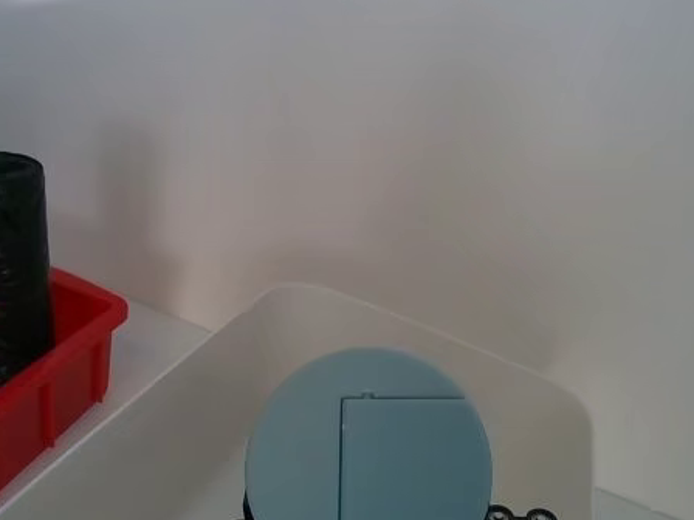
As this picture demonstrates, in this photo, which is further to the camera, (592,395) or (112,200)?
(112,200)

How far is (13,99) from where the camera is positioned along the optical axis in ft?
1.573

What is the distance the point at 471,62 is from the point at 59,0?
0.292 metres

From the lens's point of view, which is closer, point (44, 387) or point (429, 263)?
point (44, 387)

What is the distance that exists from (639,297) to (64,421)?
1.193 ft

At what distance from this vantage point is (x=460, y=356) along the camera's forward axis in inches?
13.86

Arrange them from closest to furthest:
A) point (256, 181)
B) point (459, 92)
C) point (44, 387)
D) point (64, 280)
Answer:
point (44, 387) → point (459, 92) → point (64, 280) → point (256, 181)

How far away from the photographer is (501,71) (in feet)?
1.167

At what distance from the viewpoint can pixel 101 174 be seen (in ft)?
1.570

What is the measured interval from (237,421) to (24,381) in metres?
0.124

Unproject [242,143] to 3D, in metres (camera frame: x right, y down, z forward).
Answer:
(-0.073, -0.081, 0.430)

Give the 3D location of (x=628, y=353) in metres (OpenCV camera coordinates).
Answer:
(0.183, 0.061, 0.391)

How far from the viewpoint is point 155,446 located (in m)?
0.284

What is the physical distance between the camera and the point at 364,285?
1.441 feet

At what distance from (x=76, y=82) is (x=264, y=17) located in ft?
0.531

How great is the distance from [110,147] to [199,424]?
248mm

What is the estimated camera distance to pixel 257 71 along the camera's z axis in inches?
15.99

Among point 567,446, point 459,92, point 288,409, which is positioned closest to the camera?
point 288,409

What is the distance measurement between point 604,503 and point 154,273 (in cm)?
38.7

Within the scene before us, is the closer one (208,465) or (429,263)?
(208,465)

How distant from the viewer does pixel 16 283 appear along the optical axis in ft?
1.061

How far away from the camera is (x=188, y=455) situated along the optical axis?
1.059ft

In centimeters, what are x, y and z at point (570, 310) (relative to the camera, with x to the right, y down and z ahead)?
(14.5, 3.3, 39.4)
